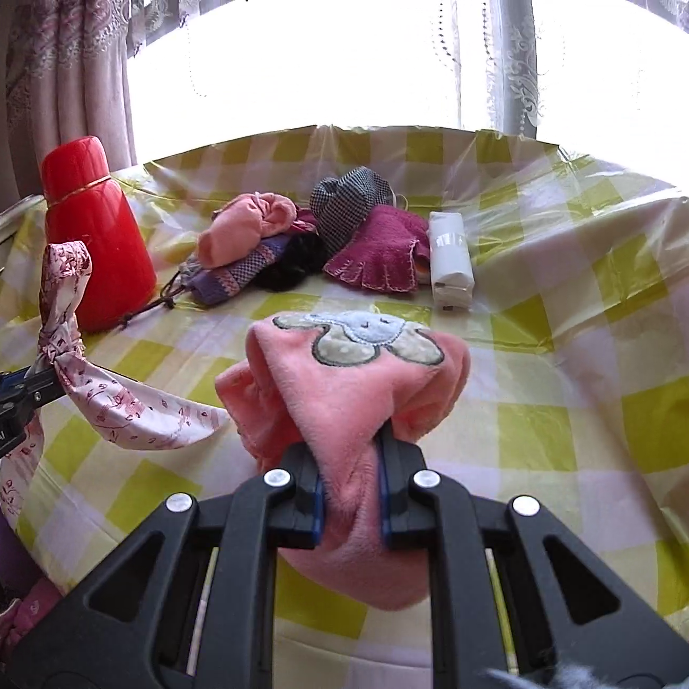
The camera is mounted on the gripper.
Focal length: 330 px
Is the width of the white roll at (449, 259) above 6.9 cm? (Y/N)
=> N
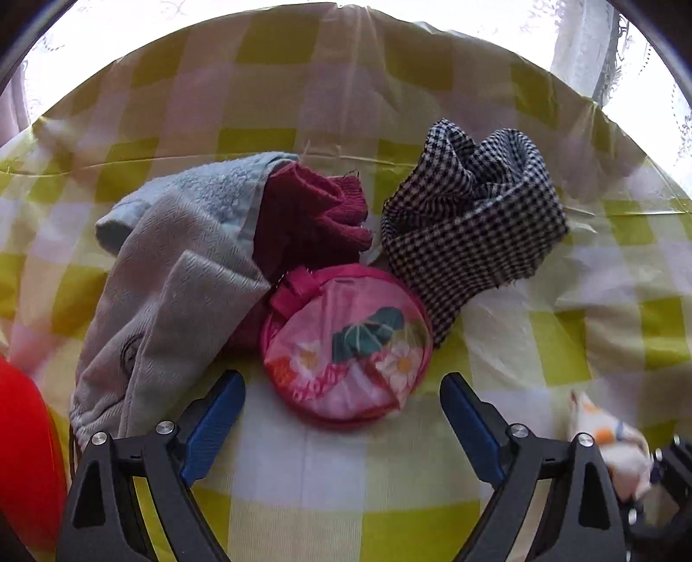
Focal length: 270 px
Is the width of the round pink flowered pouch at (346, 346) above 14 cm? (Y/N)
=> N
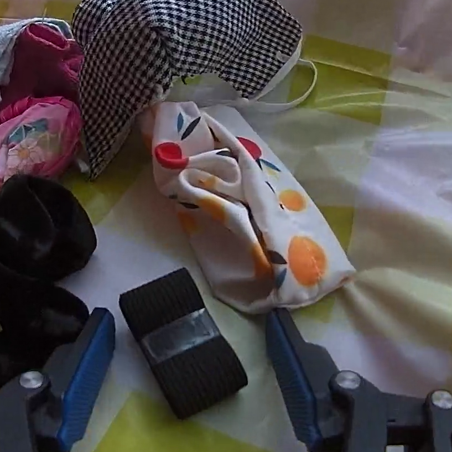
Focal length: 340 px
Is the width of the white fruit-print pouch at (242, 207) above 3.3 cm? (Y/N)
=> Y
